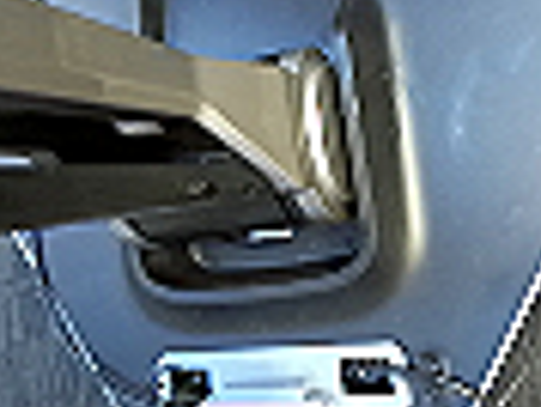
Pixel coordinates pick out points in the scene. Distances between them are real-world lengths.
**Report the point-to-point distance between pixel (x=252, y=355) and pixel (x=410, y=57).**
roughly 10.5 inches

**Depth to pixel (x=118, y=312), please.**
roughly 19.7 inches

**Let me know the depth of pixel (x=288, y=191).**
roughly 13.4 inches

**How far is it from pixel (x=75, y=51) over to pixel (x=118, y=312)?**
roughly 13.2 inches

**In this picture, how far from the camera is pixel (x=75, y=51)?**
roughly 8.3 inches

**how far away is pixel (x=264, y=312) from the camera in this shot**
roughly 16.9 inches

